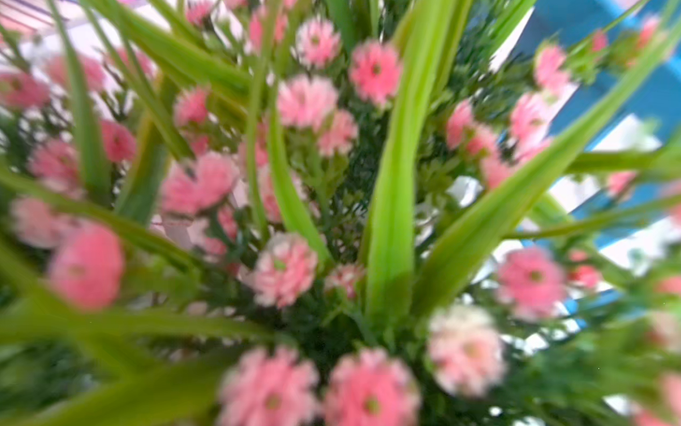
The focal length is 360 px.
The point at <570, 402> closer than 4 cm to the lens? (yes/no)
no
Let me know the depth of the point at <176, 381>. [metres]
I'd estimate 0.058 m.
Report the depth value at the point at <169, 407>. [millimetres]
That's 54 mm.
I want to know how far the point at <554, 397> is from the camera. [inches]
It's 2.2 in away.
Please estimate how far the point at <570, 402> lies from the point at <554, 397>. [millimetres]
Just about 2 mm.
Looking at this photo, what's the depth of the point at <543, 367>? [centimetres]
Its depth is about 5.8 cm.
